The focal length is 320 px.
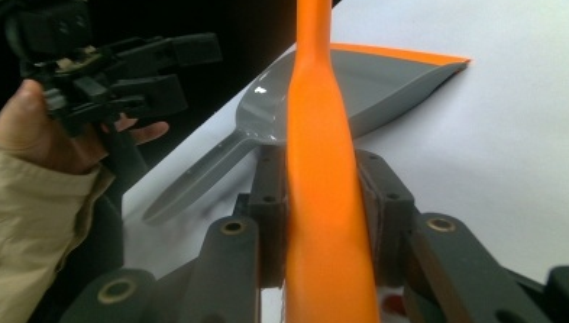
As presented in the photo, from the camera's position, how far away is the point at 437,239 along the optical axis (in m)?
0.063

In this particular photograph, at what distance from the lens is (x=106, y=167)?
28.3cm

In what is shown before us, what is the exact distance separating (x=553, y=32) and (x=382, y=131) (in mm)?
118

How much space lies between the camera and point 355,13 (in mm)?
384

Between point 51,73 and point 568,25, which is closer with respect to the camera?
point 568,25

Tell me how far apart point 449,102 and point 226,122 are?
25.2cm

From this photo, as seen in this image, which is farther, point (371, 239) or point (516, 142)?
point (516, 142)

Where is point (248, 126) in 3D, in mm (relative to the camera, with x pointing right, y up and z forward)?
(-30, 29, 264)

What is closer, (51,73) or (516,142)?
(516,142)

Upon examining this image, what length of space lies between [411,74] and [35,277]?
327 millimetres

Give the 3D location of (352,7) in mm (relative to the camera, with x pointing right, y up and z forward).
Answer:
(88, 199, 402)

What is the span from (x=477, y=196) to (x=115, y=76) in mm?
252

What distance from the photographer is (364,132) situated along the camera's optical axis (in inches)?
8.73

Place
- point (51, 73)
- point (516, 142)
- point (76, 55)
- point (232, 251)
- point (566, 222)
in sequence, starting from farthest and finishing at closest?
1. point (76, 55)
2. point (51, 73)
3. point (516, 142)
4. point (566, 222)
5. point (232, 251)

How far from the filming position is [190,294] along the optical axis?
0.168 feet

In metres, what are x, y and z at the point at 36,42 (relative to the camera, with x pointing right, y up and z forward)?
(-0.165, 0.079, 0.209)

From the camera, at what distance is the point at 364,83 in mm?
266

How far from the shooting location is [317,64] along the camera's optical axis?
0.098 meters

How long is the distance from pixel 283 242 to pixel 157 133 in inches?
9.85

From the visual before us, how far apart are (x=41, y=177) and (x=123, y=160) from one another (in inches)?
2.42

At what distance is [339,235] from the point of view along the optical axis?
7.7 centimetres

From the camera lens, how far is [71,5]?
22.8cm

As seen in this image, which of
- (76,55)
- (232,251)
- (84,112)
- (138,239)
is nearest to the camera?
(232,251)
